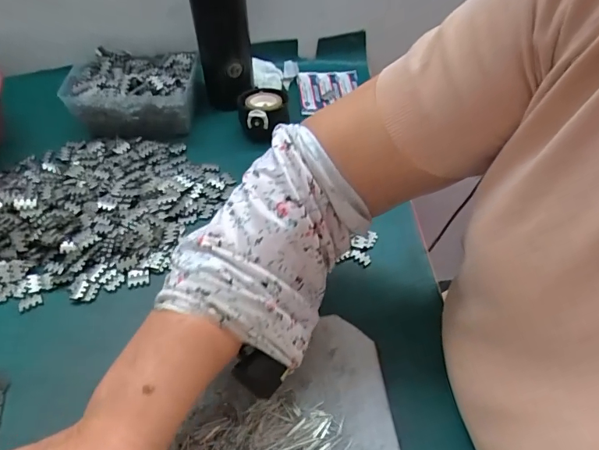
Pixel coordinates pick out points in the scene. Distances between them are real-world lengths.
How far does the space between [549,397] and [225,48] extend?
0.546 metres

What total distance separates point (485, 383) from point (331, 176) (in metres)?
0.166

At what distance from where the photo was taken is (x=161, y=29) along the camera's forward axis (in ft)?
2.044

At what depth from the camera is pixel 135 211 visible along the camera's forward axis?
1.546 ft

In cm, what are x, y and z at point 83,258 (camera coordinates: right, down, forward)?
(-21.1, 3.2, 43.7)

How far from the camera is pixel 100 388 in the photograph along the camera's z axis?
0.270 meters

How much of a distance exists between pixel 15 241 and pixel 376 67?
521 mm

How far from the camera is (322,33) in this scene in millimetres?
620

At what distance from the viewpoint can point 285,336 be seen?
29.9 cm

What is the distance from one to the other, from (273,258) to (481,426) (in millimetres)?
176

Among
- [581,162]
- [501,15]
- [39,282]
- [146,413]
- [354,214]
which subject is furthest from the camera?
[39,282]

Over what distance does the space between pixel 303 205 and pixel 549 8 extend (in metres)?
0.166

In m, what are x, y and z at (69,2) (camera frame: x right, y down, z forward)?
(-0.273, -0.263, 0.529)

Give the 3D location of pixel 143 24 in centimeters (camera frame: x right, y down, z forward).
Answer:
(-20.7, -26.6, 59.4)

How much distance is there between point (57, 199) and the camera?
0.469 metres

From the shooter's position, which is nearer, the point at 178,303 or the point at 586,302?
the point at 586,302

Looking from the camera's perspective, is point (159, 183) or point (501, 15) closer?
point (501, 15)

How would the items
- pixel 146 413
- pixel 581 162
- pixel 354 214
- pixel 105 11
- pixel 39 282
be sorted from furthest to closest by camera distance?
pixel 105 11 → pixel 39 282 → pixel 354 214 → pixel 146 413 → pixel 581 162

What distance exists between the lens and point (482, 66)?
0.773 ft

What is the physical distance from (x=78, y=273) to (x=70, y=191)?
0.341ft

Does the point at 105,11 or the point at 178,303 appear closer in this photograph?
the point at 178,303

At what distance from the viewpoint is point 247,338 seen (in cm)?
28.3

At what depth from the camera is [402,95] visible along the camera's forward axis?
0.264 metres
